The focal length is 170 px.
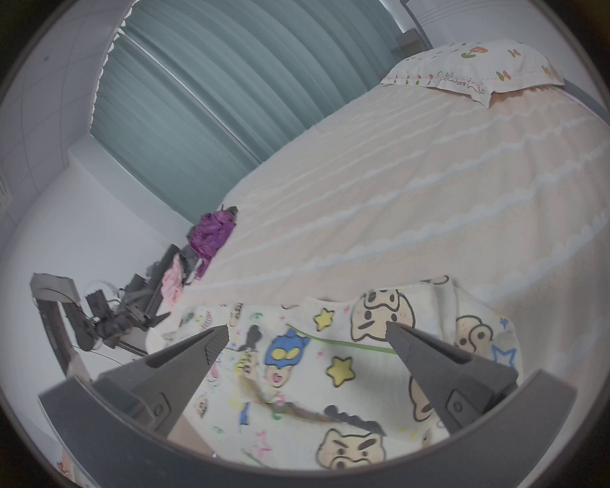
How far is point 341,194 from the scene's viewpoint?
28.1cm

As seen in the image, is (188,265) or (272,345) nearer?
(272,345)

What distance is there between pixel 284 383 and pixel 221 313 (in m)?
0.219

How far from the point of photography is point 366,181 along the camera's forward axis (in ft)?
0.847

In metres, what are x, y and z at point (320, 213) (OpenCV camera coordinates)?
(0.027, -0.052, 0.286)

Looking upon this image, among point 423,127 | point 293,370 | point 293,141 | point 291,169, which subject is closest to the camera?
point 293,370

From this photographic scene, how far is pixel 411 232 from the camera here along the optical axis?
0.524 feet

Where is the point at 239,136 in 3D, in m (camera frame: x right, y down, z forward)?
(-0.607, -1.000, 1.337)

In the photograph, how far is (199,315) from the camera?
342 millimetres

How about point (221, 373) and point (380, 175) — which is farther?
point (380, 175)

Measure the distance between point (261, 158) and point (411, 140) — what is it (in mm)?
1539

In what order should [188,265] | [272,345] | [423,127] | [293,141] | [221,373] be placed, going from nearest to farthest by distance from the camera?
[272,345] → [221,373] → [423,127] → [188,265] → [293,141]

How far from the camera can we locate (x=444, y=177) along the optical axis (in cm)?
16.3

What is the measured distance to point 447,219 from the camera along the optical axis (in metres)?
0.139

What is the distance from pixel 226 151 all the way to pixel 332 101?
3.557 ft

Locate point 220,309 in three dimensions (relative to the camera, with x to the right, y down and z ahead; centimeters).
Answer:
(-16.5, 12.8, 29.2)

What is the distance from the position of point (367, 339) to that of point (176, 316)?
2.230 feet

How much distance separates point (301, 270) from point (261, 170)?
1.006 meters

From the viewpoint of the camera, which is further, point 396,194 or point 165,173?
point 165,173

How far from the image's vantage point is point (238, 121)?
4.029 ft

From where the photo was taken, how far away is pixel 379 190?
0.226 m

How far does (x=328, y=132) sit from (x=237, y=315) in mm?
719

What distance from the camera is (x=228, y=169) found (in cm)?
159.5
